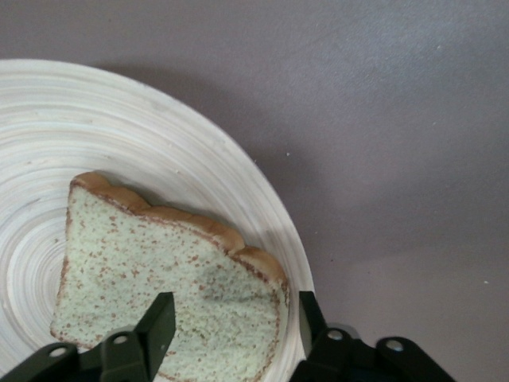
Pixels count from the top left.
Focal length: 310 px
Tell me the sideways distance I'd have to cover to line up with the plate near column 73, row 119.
8.6 cm to the left or so.

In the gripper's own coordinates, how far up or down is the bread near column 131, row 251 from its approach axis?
Go 2.7 cm up.

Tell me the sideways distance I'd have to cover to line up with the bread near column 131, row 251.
5.8 cm to the left or so.

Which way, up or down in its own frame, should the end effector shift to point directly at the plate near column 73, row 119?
It's up.

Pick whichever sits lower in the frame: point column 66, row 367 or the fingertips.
In the frame, point column 66, row 367 appears lower than the fingertips.

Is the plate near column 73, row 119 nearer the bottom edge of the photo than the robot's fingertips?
No.

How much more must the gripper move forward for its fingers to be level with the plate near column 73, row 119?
The plate near column 73, row 119: 0.9 cm.

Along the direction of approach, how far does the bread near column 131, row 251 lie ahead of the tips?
I'd say 0.8 cm.

